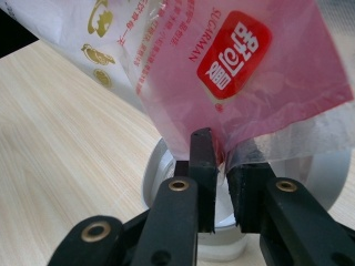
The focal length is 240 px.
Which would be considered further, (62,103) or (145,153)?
(62,103)

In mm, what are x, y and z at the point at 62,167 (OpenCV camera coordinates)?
(-142, 44, 313)

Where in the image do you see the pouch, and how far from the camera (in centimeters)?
(230, 61), 7.5 centimeters

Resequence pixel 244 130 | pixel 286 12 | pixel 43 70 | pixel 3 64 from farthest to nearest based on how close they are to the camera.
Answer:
pixel 3 64 → pixel 43 70 → pixel 244 130 → pixel 286 12

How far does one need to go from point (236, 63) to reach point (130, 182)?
23.5 centimetres

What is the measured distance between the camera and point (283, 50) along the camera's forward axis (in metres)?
0.06

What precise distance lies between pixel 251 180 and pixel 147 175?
0.339 feet

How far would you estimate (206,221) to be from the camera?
0.08 m

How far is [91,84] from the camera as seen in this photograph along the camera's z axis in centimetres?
40.8

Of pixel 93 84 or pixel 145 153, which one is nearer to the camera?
pixel 145 153

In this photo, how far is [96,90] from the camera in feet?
1.30

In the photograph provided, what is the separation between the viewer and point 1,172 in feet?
1.07

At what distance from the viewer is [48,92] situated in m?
0.41

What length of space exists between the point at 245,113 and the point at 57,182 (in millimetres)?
283

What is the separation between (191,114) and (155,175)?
0.09 meters

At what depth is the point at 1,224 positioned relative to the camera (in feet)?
0.92

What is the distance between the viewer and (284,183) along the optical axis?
2.82 inches

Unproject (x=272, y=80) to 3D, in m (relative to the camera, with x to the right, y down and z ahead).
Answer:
(0.028, -0.016, 0.069)
